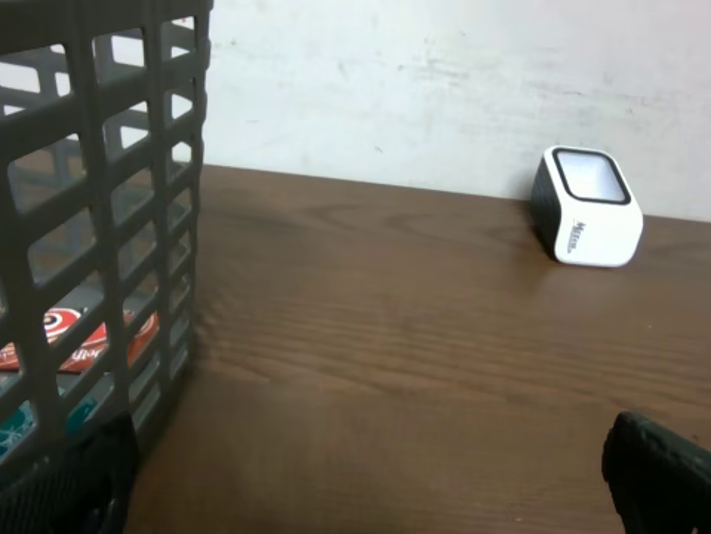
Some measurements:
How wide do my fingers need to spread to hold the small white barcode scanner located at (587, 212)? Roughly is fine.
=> Around 12 centimeters across.
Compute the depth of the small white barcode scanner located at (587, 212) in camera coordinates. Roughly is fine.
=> Looks like 47 centimeters.
